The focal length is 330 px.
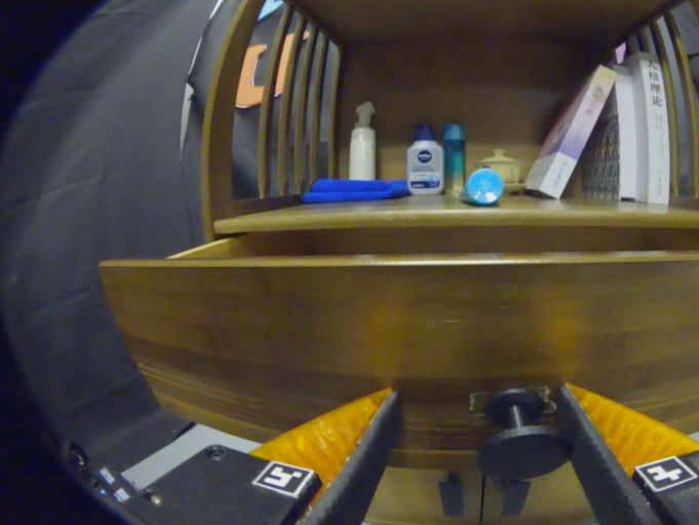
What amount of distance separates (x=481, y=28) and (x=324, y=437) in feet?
2.18

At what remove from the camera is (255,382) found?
0.570 ft

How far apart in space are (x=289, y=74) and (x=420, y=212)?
343mm

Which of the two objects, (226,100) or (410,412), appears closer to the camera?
(410,412)

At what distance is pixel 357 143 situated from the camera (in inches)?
21.14

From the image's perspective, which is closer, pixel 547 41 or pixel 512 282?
pixel 512 282

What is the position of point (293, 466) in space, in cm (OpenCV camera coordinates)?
(-2.4, 6.7, 7.9)

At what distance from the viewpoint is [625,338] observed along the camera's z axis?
0.10m

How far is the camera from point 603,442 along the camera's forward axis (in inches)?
2.64

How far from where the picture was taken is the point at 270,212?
366 millimetres

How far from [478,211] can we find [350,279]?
0.15 metres

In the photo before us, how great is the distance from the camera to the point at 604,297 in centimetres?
9.9

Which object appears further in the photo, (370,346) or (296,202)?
(296,202)

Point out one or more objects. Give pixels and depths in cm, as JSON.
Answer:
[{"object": "pulled-out wooden drawer", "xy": [468, 326], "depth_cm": 12.2}, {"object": "black-and-white square marker", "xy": [283, 478], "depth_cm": 7.2}, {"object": "light-blue round ball", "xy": [483, 187], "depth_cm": 24.3}, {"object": "leaning books", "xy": [632, 135], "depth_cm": 28.9}, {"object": "royal-blue folded cloth", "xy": [353, 189], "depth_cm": 46.2}, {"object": "teal cylindrical bottle", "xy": [454, 155], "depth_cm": 50.7}]

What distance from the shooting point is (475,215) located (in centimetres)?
22.9

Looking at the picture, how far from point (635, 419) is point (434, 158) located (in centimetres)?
51.0

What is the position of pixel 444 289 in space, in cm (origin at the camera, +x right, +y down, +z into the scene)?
(3.6, 1.2, 12.1)

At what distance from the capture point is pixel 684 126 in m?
0.23
